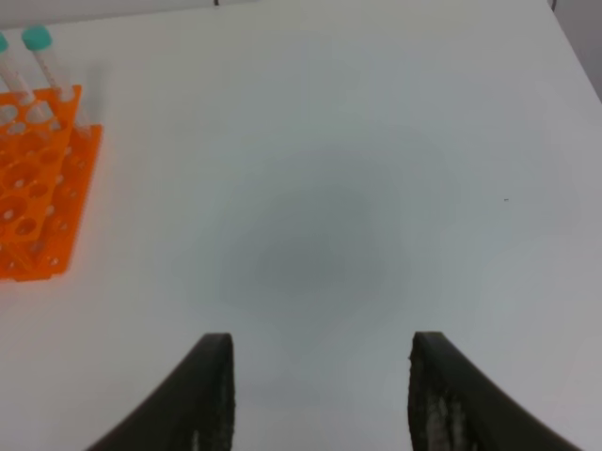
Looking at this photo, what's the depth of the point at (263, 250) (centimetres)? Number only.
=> 44.2
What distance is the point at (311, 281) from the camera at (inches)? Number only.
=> 16.6
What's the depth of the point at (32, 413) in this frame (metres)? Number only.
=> 0.087
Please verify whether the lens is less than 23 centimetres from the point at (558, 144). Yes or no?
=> no
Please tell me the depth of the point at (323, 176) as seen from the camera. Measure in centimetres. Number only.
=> 48.3
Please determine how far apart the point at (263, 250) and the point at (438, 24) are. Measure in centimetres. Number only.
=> 32.4
